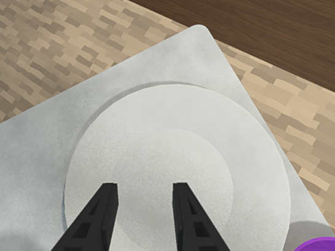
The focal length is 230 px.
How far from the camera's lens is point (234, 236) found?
254mm

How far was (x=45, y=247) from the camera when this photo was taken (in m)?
0.29

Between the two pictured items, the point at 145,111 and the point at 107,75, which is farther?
the point at 107,75

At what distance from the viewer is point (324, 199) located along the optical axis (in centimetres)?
25.8

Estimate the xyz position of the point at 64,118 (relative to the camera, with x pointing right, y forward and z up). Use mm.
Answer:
(-151, 334, 10)

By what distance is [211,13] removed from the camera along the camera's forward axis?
131.0cm

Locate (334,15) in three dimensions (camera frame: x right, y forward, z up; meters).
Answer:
(0.825, 1.195, 0.544)

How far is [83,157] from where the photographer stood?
0.972 feet

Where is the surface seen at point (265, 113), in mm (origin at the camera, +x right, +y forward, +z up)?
(120, 291, 15)

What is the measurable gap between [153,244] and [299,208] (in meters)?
0.17

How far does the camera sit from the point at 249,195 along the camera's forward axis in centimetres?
26.1

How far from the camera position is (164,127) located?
30.2 centimetres

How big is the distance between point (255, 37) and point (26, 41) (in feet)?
3.73

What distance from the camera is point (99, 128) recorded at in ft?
0.99

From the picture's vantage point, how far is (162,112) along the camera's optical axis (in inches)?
11.86

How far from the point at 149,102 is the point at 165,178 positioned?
99 mm

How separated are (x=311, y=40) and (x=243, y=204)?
121.7 centimetres

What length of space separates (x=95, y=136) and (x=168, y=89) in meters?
0.12

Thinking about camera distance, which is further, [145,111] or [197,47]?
[197,47]

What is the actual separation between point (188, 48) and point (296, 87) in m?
0.15
